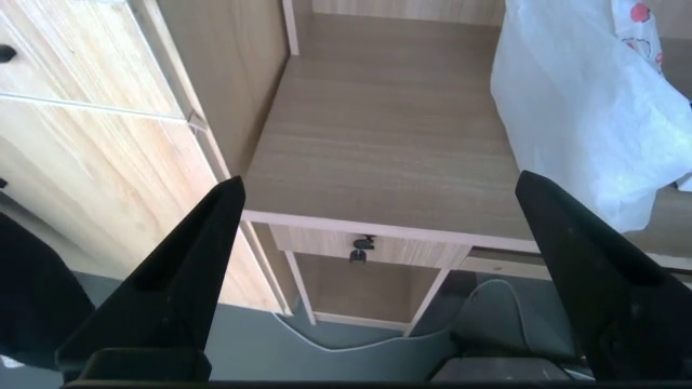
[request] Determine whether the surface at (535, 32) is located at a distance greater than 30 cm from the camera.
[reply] Yep
